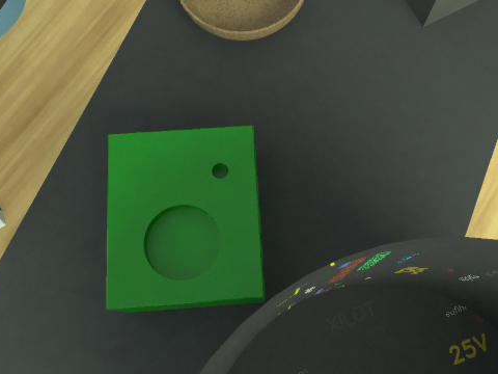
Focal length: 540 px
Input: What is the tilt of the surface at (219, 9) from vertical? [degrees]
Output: 90
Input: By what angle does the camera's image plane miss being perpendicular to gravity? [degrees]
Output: 16
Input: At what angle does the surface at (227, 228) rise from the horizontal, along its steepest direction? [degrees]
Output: 0
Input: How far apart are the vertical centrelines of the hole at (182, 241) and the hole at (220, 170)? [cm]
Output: 3.6
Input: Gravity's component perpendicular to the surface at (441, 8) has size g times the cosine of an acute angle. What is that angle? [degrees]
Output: 90
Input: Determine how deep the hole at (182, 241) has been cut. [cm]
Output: 0.6
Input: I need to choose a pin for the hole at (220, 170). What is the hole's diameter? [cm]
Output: 0.7
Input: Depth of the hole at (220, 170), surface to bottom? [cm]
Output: 0.7
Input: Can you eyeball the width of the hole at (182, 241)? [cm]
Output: 3.3
